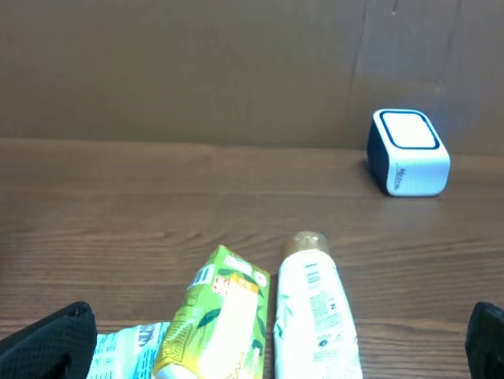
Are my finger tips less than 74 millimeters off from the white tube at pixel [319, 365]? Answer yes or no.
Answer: No
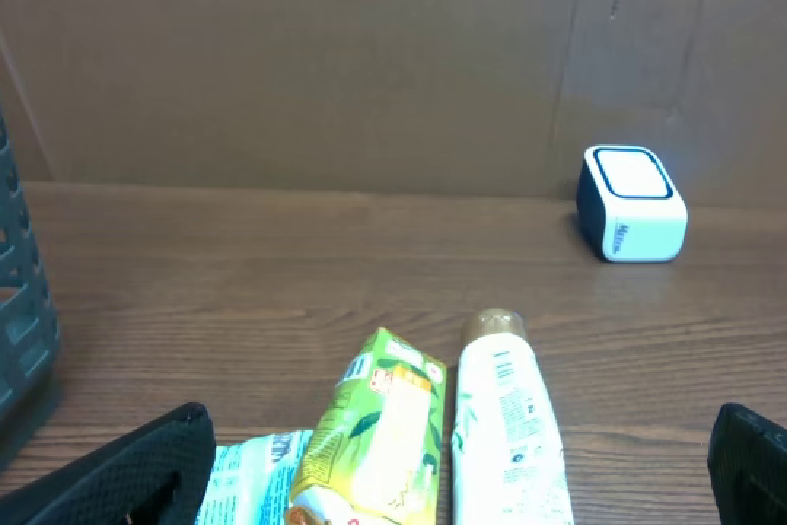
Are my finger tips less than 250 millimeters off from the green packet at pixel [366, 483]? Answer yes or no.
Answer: Yes
